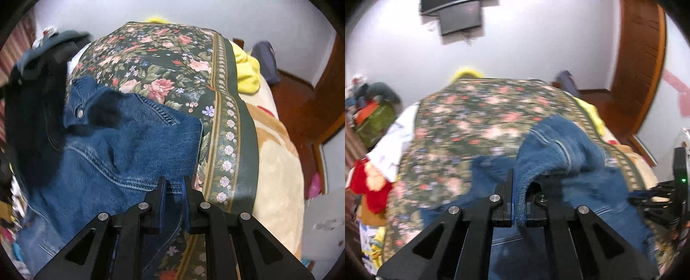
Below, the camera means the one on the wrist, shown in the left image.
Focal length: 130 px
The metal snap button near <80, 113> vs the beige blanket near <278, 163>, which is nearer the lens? The beige blanket.
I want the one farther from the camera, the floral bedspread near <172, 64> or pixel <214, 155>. The floral bedspread near <172, 64>.
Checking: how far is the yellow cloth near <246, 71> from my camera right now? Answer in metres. Roughly 0.258 metres.
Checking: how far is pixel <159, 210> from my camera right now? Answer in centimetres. Roughly 7.5 centimetres.
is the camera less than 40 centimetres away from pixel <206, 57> Yep.
